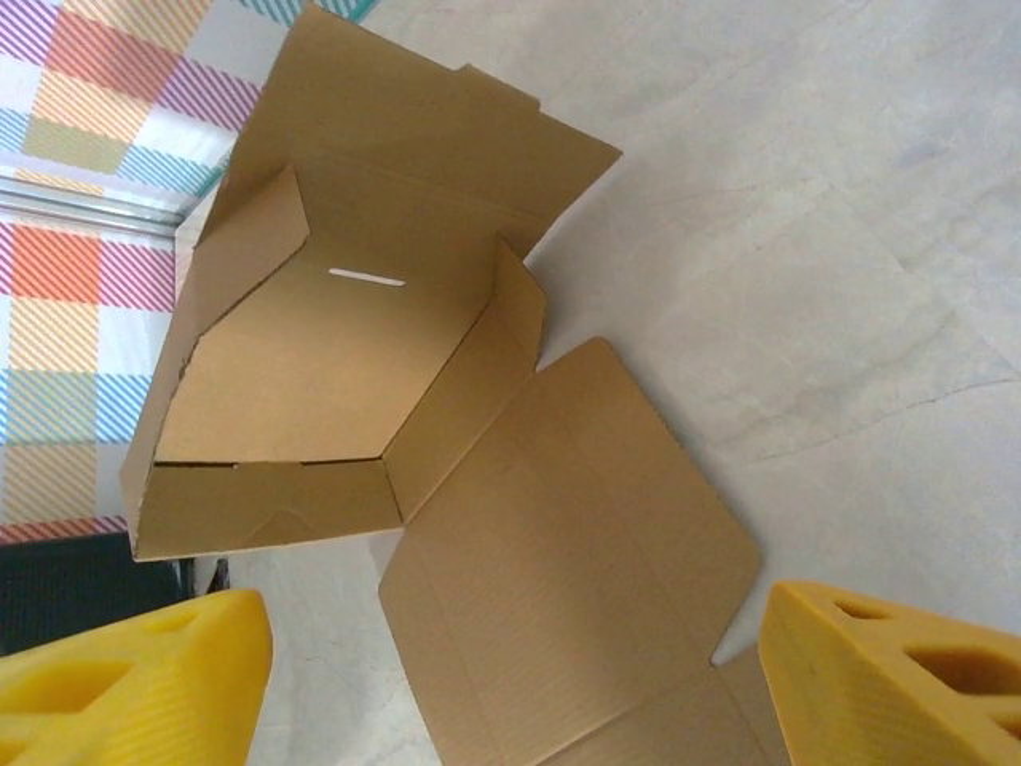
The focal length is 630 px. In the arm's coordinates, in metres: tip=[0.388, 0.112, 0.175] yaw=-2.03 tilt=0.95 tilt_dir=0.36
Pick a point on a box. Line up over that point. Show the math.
Box: at (348, 386)
Spot straight below the gripper: (865, 533)
Gap right in the image ≈ -0.237 m
Gap up in the image ≈ 0.068 m
Image right, in the arm's axes = (cos(yaw), sin(yaw)) = (cos(-2.03), sin(-2.03)) = (-0.443, -0.896)
Image up, in the arm's axes = (-sin(yaw), cos(yaw)) = (0.896, -0.443)
Move = gap right * image right + gap up * image up = -0.237 * (-0.443, -0.896) + 0.068 * (0.896, -0.443) = (0.166, 0.182) m
Target = tip + move = (0.388, 0.112) + (0.166, 0.182) = (0.554, 0.294) m
Distance to move = sqrt(0.166^2 + 0.182^2) = 0.246 m
Lined up before moving (within 0.02 m)? 0.246 >= 0.02, so no
